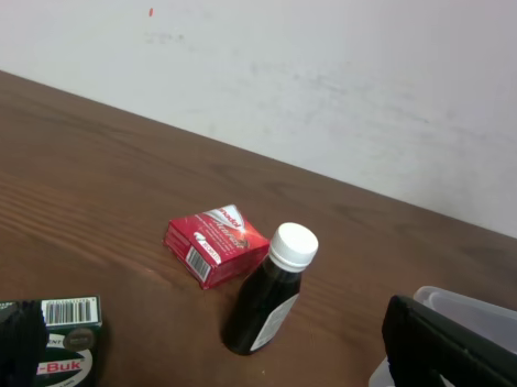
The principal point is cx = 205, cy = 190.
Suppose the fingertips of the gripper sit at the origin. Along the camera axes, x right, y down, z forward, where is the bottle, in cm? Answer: (4.7, 3.6, 15.9)
